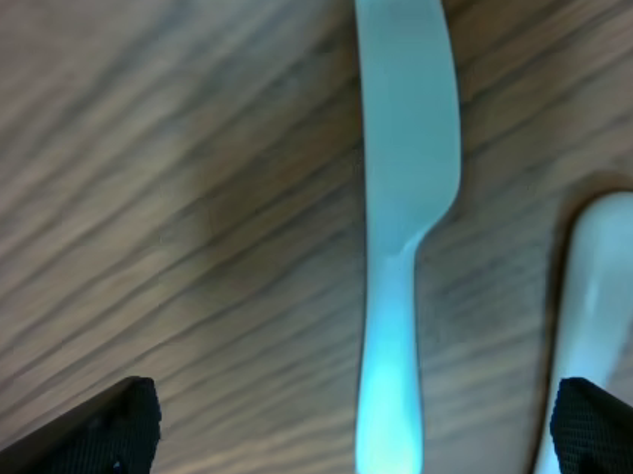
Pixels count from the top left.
- Which object, the spot at pixel (x=159, y=264) or the spot at pixel (x=340, y=0), has more distance to the camera?
- The spot at pixel (x=159, y=264) is further.
- Please report the distance between the lens and the spot at pixel (x=194, y=215).
- It's roughly 0.134 m from the lens.
- Which is at a greater distance from the camera, the spot at pixel (x=620, y=433) or the spot at pixel (x=212, y=147)?
- That would be the spot at pixel (x=212, y=147).
- How far apart, point to point, are the spot at pixel (x=194, y=215) and the spot at pixel (x=212, y=147)?
- My estimate is 0.020 m.
